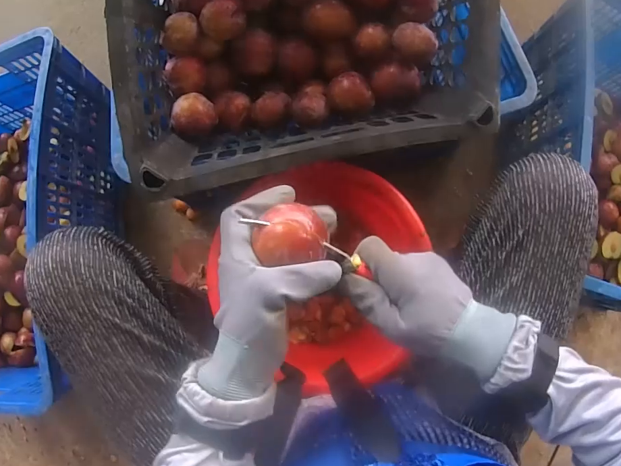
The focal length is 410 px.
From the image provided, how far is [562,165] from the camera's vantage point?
31.6cm

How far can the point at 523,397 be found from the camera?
1.085 feet

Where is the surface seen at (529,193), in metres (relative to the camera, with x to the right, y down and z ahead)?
(0.188, -0.040, 0.323)

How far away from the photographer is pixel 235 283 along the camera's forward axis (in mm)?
266

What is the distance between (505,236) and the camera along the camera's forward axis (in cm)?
33.9

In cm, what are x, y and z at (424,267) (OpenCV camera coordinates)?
(8.0, 2.4, 28.5)

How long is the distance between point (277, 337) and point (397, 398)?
15.3cm

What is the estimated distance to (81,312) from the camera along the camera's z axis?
0.957ft

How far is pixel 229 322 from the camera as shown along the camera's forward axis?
260mm

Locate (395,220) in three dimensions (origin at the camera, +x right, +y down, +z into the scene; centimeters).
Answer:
(10.8, -1.8, 52.1)

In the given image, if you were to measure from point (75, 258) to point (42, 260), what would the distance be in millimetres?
31

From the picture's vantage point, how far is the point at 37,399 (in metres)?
0.433

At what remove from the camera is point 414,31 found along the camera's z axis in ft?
1.384

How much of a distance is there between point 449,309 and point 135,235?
0.660 meters

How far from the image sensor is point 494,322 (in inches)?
11.25
